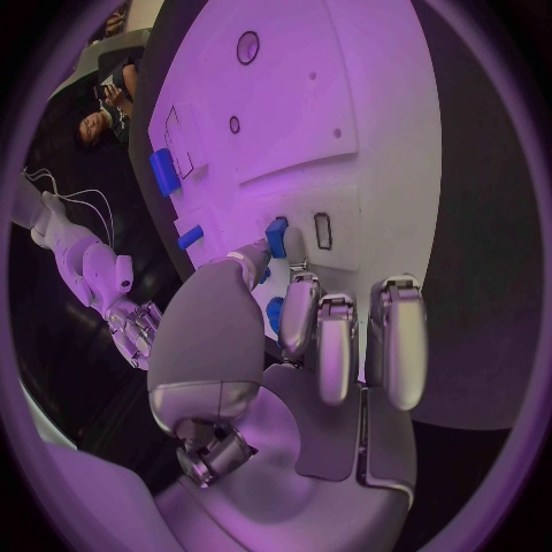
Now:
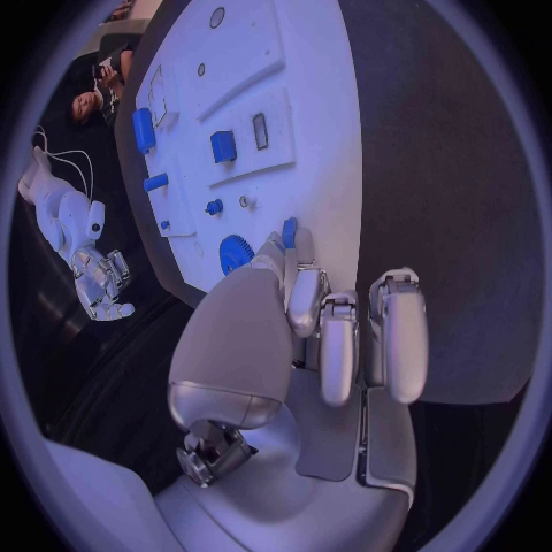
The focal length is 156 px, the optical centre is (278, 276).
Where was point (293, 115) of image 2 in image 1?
[363, 220]
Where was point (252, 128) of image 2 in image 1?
[313, 224]
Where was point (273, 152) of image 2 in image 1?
[337, 257]
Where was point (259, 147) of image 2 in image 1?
[320, 246]
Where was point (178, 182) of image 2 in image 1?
[215, 235]
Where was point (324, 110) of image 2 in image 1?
[398, 225]
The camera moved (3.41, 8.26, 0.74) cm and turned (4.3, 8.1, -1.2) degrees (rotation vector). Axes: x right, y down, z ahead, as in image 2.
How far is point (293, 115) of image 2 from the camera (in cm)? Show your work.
Match in image 1: (363, 220)
Lens distortion: too large to triangulate
Estimated depth ~ 10.2 cm
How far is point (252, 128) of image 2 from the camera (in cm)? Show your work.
Match in image 1: (313, 224)
Lens distortion: too large to triangulate
Estimated depth ~ 11.4 cm
